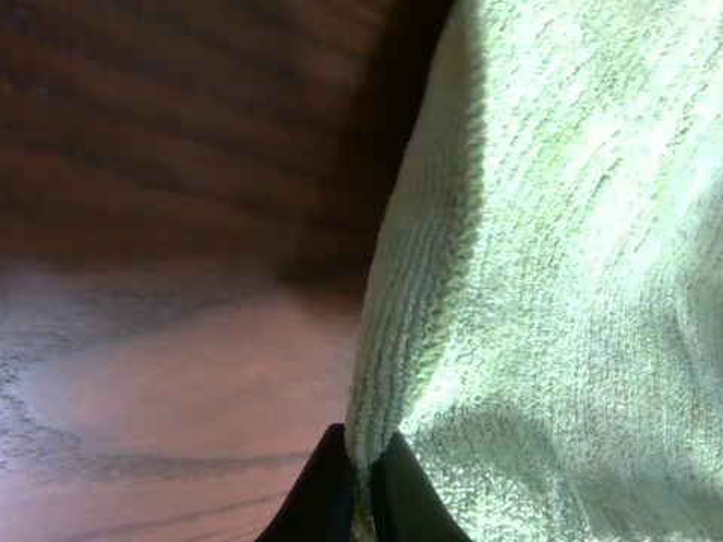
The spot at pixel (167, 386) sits 11.1 centimetres from the camera.
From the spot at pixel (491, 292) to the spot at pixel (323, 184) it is 6.3 centimetres.
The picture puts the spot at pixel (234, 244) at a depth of 10.5 centimetres.
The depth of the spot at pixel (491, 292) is 14.5 centimetres.
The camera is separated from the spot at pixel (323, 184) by 11.2 centimetres.
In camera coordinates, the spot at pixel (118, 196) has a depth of 8.6 centimetres.
